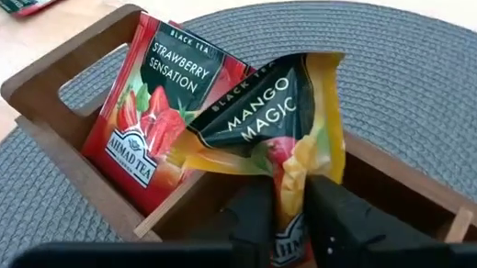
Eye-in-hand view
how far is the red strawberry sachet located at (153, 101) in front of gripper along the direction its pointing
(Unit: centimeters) 2 centimeters
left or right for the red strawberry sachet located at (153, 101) left
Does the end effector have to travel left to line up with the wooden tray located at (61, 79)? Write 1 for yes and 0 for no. 1
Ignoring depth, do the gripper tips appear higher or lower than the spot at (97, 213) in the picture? higher
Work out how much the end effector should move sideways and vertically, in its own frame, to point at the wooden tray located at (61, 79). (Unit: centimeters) left: 9 centimeters, up: 3 centimeters
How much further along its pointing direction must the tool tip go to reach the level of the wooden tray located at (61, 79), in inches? 1 inch
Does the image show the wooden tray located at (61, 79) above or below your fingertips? above
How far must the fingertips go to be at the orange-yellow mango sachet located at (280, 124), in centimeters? 3 centimeters
